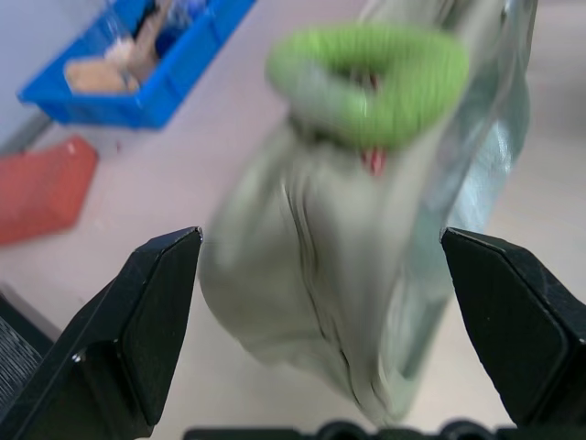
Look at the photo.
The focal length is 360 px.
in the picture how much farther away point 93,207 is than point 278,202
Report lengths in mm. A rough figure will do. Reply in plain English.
by 301 millimeters

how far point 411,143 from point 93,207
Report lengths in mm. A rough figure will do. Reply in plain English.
approx 402 millimeters

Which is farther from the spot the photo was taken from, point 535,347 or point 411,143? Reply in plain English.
I'd go with point 411,143.

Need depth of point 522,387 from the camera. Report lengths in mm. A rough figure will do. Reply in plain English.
71 millimeters from the camera.

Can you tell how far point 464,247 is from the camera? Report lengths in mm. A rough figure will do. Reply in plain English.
Approximately 94 millimeters.

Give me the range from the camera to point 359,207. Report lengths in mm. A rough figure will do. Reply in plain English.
Close to 100 millimeters.

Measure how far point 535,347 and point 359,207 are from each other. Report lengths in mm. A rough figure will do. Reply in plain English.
Around 51 millimeters.

